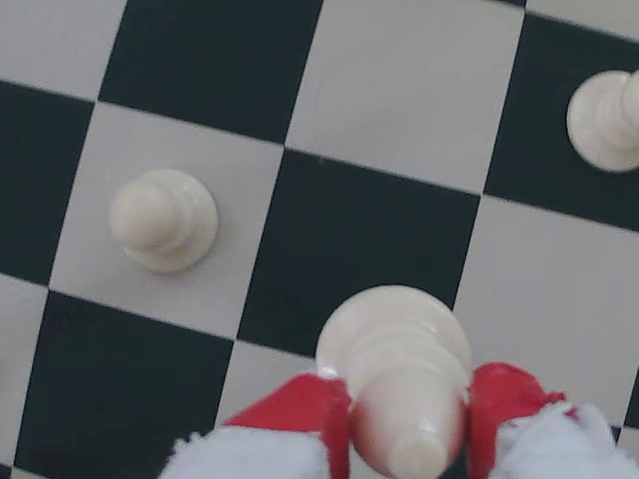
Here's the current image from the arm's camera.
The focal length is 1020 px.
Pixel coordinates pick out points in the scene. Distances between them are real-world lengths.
Input: Determine the distance from point [511, 121] to point [183, 177]. Use a full sentence.
Output: distance from point [511, 121] to point [183, 177] is roughly 6 cm
Input: what depth is point [183, 177] at
Use a full sentence.
Output: The distance from the camera to point [183, 177] is 18 cm.
Input: How far away does point [625, 28] sit from the point where this was shot? Use a full sentence.
Output: The camera sees point [625, 28] at a depth of 18 cm.
